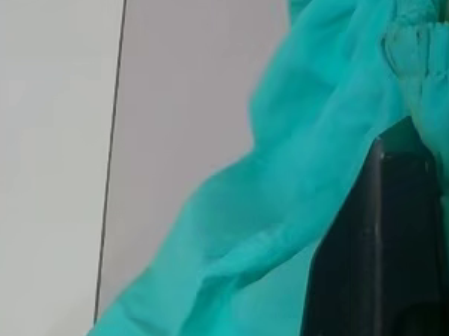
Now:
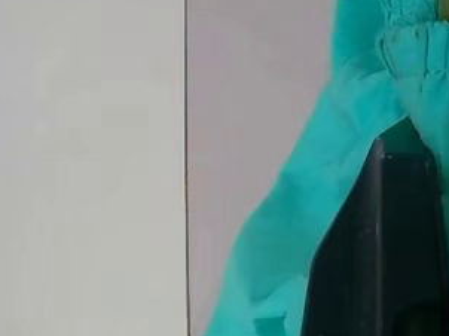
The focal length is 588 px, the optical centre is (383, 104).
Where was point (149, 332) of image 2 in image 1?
[51, 271]
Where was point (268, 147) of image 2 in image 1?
[190, 97]
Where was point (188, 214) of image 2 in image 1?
[102, 157]
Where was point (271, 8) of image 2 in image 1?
out of view
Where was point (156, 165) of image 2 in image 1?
[75, 108]
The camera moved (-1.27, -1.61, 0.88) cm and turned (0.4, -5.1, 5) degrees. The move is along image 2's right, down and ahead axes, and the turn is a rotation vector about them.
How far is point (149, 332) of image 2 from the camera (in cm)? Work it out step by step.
In image 1: (51, 271)
Lens distortion: too large to triangulate
Estimated depth ≈ 28.3 cm
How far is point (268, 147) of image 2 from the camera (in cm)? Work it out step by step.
In image 1: (190, 97)
Lens distortion: small
Corrected for the turn = (190, 97) rotated by (-0.4, 5.1, -5) degrees = (247, 115)
Parallax in y = 115 - 147 = -32 px
Pixels from centre = 115 - 104 = 11 px
Depth = (focal length * move down - pixels from centre * move ahead) / parallax = (588 * (-1.61) - 11 * 0.88) / (-32) = (-946.68 - 9.68) / (-32) = -956.36 / (-32) = 29.9 cm
